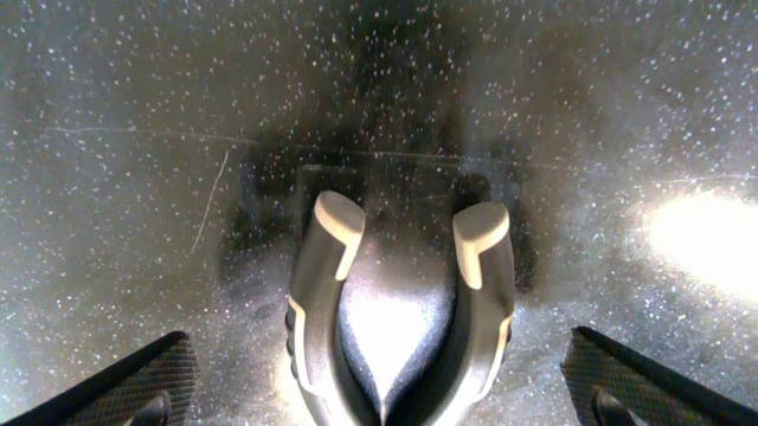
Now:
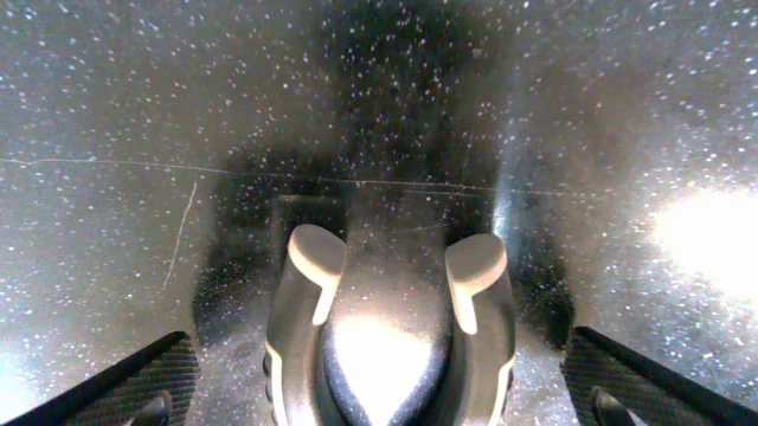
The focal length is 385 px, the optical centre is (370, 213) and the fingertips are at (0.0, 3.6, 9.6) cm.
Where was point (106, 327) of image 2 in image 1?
[135, 289]
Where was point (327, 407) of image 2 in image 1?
[340, 365]
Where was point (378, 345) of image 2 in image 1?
[388, 307]
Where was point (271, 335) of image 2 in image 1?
[296, 291]
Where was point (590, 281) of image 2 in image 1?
[580, 247]
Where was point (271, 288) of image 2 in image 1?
[293, 252]
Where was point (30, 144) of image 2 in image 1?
[75, 114]
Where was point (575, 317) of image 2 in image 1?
[566, 281]
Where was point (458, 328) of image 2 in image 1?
[464, 285]
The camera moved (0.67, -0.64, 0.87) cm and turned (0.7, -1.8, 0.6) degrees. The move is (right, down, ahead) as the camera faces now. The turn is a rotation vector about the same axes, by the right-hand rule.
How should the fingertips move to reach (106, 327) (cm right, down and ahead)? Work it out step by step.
Match in image 1: (135, 289)
Lens distortion: small
With the camera's turn undone = (135, 289) rotated by (-0.7, 1.8, -0.6) degrees = (152, 295)
Shift in x = 152 - 106 = 46 px
Pixels from centre = 152 - 370 = -218 px
Depth = (focal length × move right - pixels from centre × move ahead) / shift = (385 × 0.67 - (-218) × 0.87) / 46 = (257.95 - (-189.66)) / 46 = 447.61 / 46 = 9.7 cm
Right of the camera = (x - centre x) × depth / focal length = (106 - 370) × 9.7 / 385 = -6.7 cm
Down from the camera = (y - centre y) × depth / focal length = (327 - 213) × 9.7 / 385 = 2.9 cm
Offset = (right, down, depth) - fingertips = (-6.7, 2.9, 9.7) - (0.0, 3.6, 9.6) = (-6.7, -0.7, 0.1) cm
Between the fingers? no
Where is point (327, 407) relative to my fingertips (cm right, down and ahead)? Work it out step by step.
Match in image 1: (340, 365)
Lens distortion: small
With the camera's turn undone = (340, 365) rotated by (-0.7, 1.8, -0.6) degrees = (354, 370)
Shift in y = 370 - 407 = -37 px
Pixels from centre = 370 - 213 = 157 px
Depth = (focal length × move down - pixels from centre × move ahead) / shift = (385 × (-0.64) - 157 × 0.87) / (-37) = (-246.4 - 136.59) / (-37) = -382.99 / (-37) = 10.4 cm
Right of the camera = (x - centre x) × depth / focal length = (327 - 370) × 10.4 / 385 = -1.2 cm
Down from the camera = (y - centre y) × depth / focal length = (407 - 213) × 10.4 / 385 = 5.2 cm
Offset = (right, down, depth) - fingertips = (-1.2, 5.2, 10.4) - (0.0, 3.6, 9.6) = (-1.2, 1.6, 0.8) cm
Between the fingers? no
